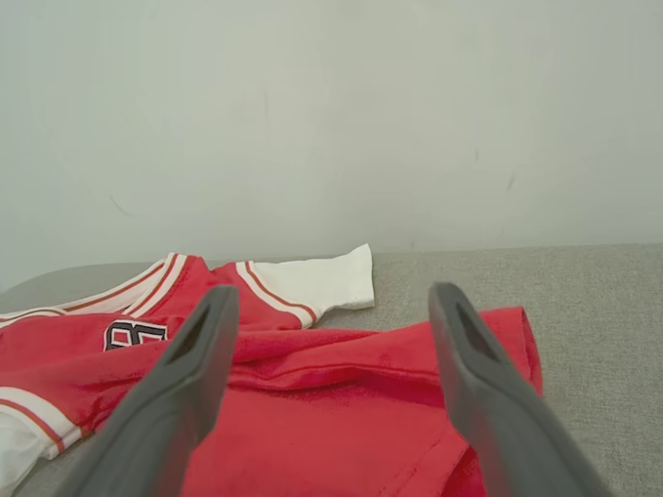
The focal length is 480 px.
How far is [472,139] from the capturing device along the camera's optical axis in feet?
1.58

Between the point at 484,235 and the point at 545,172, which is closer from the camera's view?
the point at 545,172

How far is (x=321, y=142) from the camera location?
1.788 feet

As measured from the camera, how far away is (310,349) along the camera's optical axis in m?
0.24

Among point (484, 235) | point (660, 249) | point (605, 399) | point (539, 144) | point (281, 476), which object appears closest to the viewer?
point (281, 476)

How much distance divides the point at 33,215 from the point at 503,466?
908 mm

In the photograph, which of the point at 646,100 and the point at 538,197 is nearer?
the point at 646,100

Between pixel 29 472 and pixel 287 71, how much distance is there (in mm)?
422

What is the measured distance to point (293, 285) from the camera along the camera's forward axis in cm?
38.7

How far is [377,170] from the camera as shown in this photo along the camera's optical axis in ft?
1.76

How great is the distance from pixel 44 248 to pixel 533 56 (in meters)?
0.82

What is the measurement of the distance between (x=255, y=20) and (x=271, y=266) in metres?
0.27

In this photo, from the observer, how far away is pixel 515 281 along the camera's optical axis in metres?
0.33

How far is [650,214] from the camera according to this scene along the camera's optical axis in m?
0.45

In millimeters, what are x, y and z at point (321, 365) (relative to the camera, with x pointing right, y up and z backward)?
(-4, -57, -233)

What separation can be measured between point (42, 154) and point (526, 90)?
2.241ft

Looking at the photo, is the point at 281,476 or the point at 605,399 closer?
the point at 281,476

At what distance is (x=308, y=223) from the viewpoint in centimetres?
60.7

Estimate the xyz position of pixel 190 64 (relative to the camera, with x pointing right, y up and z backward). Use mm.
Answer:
(-163, 214, -559)

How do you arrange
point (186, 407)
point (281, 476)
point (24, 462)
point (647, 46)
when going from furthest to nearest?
point (647, 46)
point (24, 462)
point (281, 476)
point (186, 407)

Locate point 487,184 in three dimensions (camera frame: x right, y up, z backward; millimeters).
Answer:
(166, 68, -499)

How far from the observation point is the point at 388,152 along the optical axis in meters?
0.52

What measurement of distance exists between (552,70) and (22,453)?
1.605 feet
